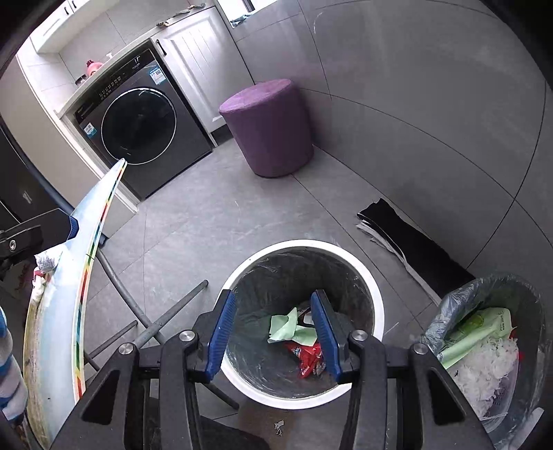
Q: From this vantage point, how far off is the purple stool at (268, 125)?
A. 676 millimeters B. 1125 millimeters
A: A. 676 millimeters
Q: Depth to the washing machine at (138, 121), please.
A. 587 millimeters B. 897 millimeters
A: B. 897 millimeters
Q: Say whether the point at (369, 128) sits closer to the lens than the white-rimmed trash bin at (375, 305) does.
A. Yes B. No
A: B. No
